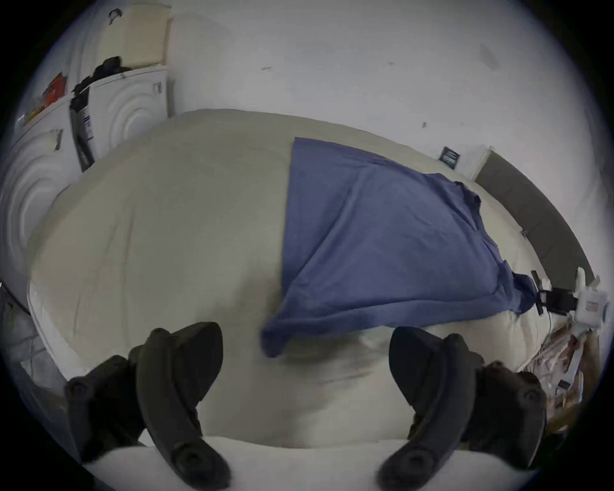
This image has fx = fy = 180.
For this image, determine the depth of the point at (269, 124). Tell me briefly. The point at (269, 124) lies at roughly 52.4 cm from the camera.
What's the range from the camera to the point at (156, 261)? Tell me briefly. The depth of the point at (156, 261) is 14.5 cm.
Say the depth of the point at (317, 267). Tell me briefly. Measured from the camera, the point at (317, 267) is 17.4 cm away.
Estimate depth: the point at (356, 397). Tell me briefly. In camera coordinates, the point at (356, 397) has a depth of 11.3 cm.
